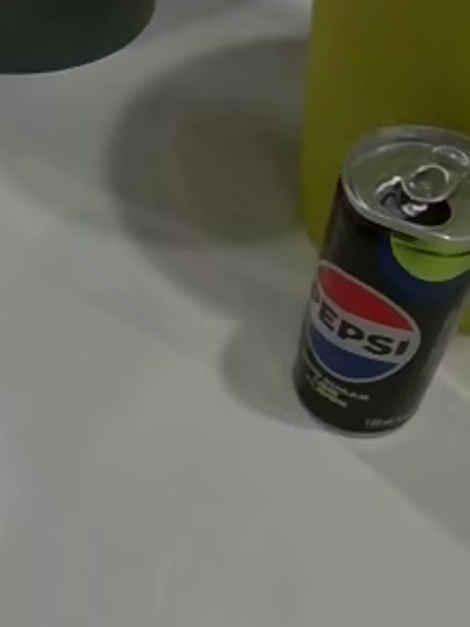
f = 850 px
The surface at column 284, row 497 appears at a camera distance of 0.299 metres.
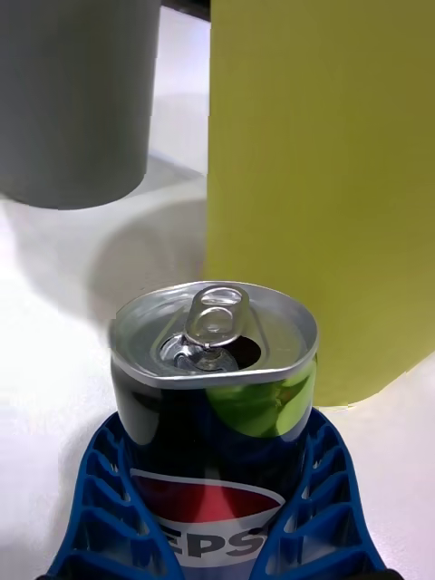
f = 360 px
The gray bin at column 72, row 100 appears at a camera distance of 0.258 metres.
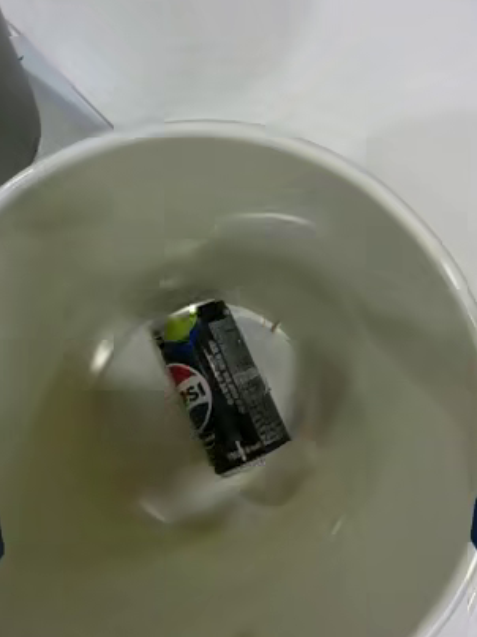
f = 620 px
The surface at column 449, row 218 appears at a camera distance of 0.456 metres.
